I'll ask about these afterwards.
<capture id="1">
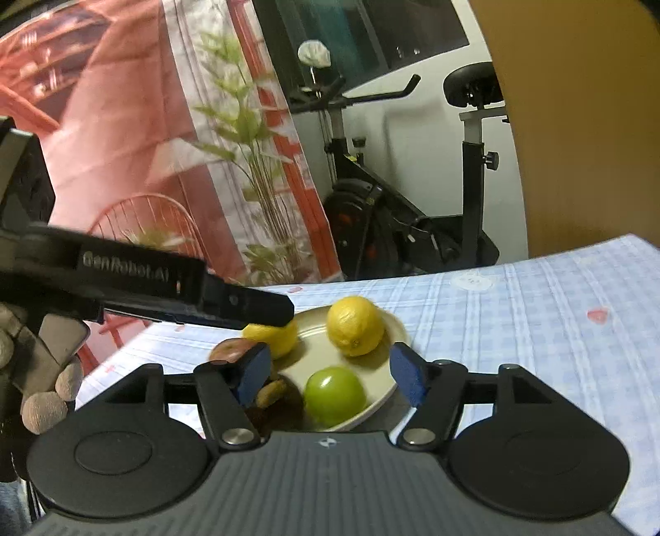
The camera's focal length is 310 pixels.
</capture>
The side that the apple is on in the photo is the left.
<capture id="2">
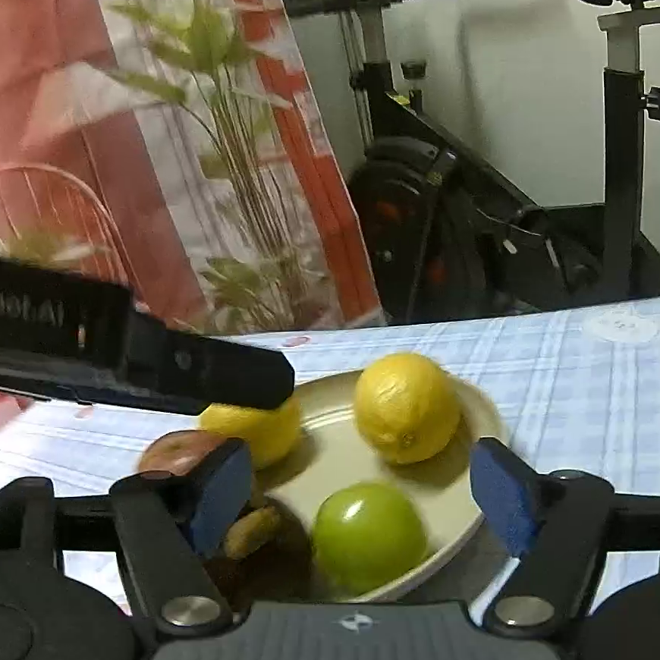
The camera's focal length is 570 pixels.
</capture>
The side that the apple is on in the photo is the left.
